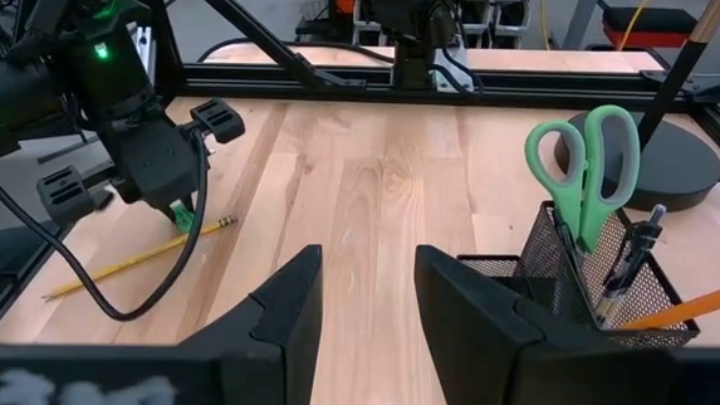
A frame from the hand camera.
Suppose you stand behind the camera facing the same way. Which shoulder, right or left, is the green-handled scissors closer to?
Right

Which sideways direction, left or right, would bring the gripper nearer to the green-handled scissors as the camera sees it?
Right

